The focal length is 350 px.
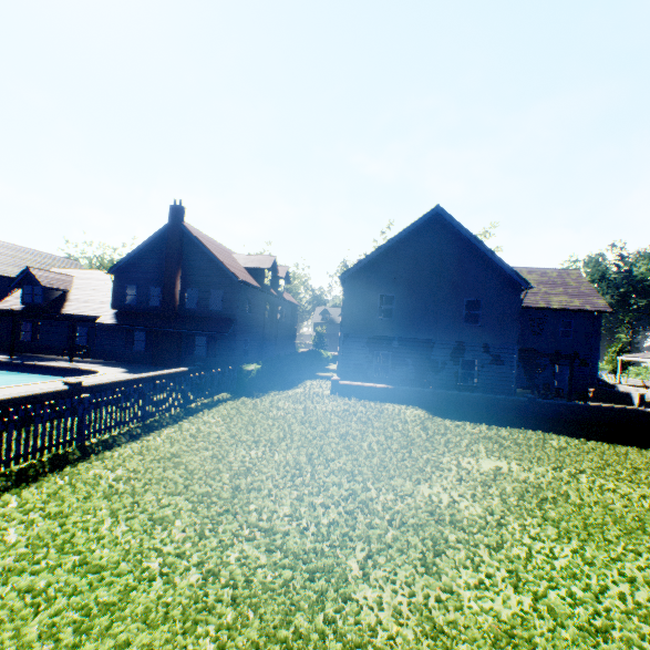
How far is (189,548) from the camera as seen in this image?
5.11 meters

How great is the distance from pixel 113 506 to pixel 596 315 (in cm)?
3438

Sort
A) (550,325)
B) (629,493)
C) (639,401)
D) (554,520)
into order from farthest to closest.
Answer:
(550,325) → (639,401) → (629,493) → (554,520)

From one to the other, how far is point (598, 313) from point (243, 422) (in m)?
30.5

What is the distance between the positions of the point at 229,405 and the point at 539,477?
11.3m

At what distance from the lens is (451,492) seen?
7.83 metres

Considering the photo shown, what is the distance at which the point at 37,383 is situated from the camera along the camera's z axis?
1649cm

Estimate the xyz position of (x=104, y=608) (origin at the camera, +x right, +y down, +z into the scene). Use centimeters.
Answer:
(-250, 323, 395)

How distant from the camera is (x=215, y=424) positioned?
464 inches

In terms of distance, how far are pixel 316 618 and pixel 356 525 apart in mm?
2158

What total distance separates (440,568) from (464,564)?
1.31ft

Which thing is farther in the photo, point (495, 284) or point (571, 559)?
point (495, 284)

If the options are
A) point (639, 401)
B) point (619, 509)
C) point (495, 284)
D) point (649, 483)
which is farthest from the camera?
point (639, 401)

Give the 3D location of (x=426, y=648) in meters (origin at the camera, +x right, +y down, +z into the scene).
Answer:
(1.11, 3.52, 3.73)

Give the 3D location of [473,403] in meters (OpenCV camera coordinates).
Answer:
(7.67, 4.10, 18.11)

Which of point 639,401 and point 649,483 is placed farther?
point 639,401

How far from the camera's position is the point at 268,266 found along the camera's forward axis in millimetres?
32825

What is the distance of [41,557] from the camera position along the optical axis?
4743 millimetres

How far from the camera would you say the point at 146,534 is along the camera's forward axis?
538cm

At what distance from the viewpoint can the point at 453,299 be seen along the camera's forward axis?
20947mm

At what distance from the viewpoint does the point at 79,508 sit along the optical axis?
19.5 feet

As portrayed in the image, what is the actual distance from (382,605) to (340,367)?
17411 millimetres

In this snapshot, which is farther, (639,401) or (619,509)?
(639,401)
